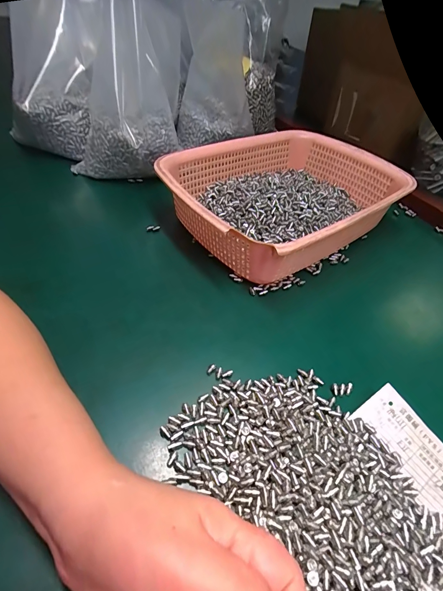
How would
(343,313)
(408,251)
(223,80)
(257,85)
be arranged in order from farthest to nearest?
(257,85) → (223,80) → (408,251) → (343,313)

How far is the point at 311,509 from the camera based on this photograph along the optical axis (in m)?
0.203

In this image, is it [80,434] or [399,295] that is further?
[399,295]

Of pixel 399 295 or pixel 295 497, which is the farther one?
pixel 399 295

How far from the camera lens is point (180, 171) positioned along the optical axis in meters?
0.407

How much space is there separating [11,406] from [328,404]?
0.220 meters

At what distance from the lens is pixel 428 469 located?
236 mm

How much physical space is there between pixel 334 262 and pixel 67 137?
42.9cm

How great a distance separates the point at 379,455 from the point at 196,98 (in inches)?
21.19

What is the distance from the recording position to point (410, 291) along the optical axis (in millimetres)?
415

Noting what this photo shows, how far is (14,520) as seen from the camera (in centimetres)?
19.6

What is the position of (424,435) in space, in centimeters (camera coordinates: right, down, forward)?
(15.6, 10.7, 24.7)

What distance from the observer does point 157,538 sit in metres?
0.137

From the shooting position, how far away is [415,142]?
21.10 inches

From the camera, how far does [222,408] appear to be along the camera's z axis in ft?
0.840

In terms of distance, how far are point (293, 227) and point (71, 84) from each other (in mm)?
383

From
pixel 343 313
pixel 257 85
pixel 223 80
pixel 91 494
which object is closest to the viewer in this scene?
pixel 91 494

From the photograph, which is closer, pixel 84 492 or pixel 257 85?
pixel 84 492

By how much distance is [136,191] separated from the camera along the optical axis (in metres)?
0.509

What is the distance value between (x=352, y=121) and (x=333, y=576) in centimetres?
63.2

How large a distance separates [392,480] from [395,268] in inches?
11.07

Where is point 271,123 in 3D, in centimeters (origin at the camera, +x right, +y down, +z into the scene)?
(9.7, -32.9, 61.8)

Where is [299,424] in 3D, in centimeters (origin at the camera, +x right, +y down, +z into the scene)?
(5.9, 9.6, 24.4)
